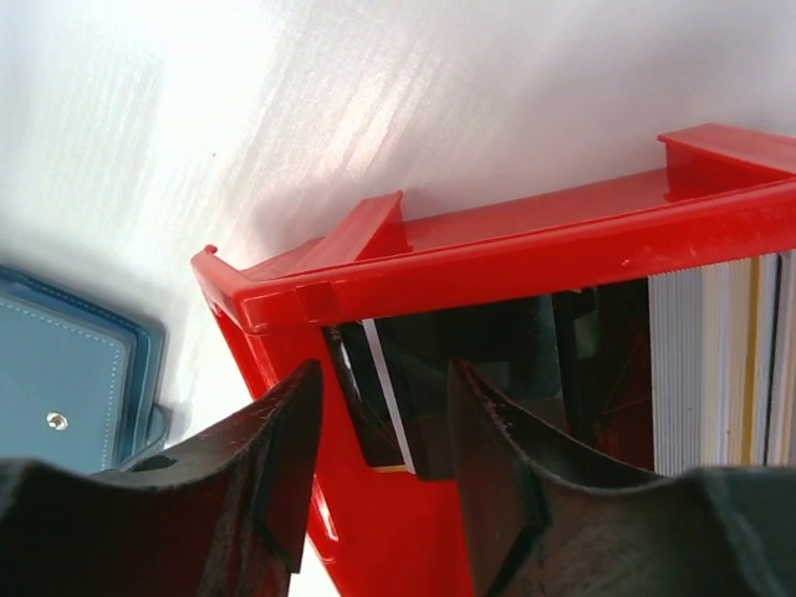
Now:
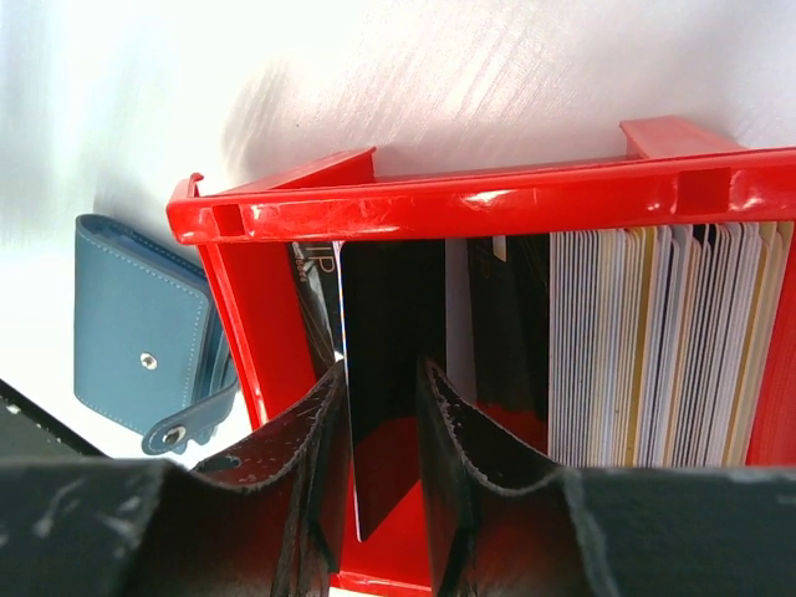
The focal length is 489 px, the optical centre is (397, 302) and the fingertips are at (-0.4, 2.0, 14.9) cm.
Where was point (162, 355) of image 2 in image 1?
[74, 413]
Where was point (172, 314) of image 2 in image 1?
[83, 367]
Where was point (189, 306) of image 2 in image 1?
[103, 356]
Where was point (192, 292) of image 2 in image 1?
[105, 341]
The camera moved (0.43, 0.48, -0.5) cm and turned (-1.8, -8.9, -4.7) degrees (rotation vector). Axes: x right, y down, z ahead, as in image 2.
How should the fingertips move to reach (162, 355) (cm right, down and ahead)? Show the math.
Match in image 1: (74, 413)
Lens distortion: small
With the camera's turn undone = (74, 413) rotated by (1.8, 8.9, 4.7) degrees = (169, 367)
Shift in y = 367 - 355 = 12 px
Pixels from centre = 367 - 302 = 65 px
Depth = (focal length * move down - pixels from centre * move ahead) / shift = (489 * 0.48 - 65 * (-0.5)) / 12 = (234.72 - (-32.5)) / 12 = 267.22 / 12 = 22.3 cm
Right of the camera = (x - centre x) * depth / focal length = (162 - 397) * 22.3 / 489 = -10.7 cm
Down from the camera = (y - centre y) * depth / focal length = (355 - 302) * 22.3 / 489 = 2.4 cm
Offset = (right, down, depth) - fingertips = (-10.7, 2.4, 22.3) - (-0.4, 2.0, 14.9) = (-10.3, 0.4, 7.4) cm
Would the fingertips close on that exact spot? no
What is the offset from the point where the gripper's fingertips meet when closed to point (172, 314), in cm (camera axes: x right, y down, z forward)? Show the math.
Match in image 1: (83, 367)
Lens distortion: small
With the camera's turn undone = (83, 367) rotated by (1.8, 8.9, 4.7) degrees = (179, 326)
Shift in y = 326 - 314 = 12 px
Pixels from centre = 326 - 302 = 24 px
Depth = (focal length * move down - pixels from centre * move ahead) / shift = (489 * 0.48 - 24 * (-0.5)) / 12 = (234.72 - (-12)) / 12 = 246.72 / 12 = 20.6 cm
Right of the camera = (x - centre x) * depth / focal length = (172 - 397) * 20.6 / 489 = -9.5 cm
Down from the camera = (y - centre y) * depth / focal length = (314 - 302) * 20.6 / 489 = 0.5 cm
Offset = (right, down, depth) - fingertips = (-9.5, 0.5, 20.6) - (-0.4, 2.0, 14.9) = (-9.1, -1.5, 5.7) cm
Would the fingertips close on that exact spot? no
